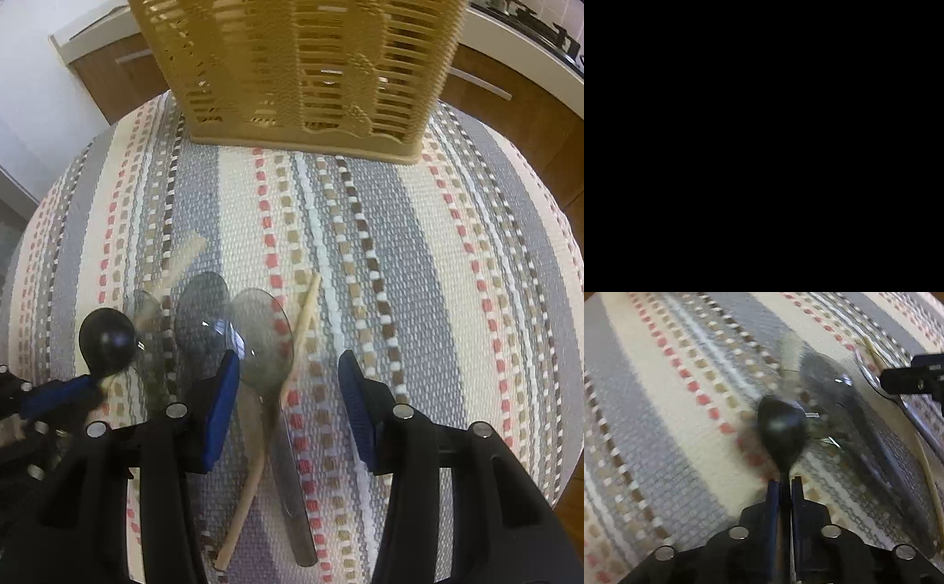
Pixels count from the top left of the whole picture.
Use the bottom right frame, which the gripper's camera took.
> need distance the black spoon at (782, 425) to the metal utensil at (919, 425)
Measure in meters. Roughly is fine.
About 0.12 m
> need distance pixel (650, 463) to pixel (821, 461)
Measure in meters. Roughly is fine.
About 0.11 m
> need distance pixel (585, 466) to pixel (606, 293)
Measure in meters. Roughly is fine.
About 0.19 m
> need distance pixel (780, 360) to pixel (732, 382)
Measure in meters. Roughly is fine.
About 0.04 m
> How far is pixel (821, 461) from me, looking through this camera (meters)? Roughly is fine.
About 0.15 m
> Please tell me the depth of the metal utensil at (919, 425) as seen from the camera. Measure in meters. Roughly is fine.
About 0.17 m
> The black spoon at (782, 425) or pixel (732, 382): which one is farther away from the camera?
Pixel (732, 382)
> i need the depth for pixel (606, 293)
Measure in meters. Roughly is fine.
About 0.18 m
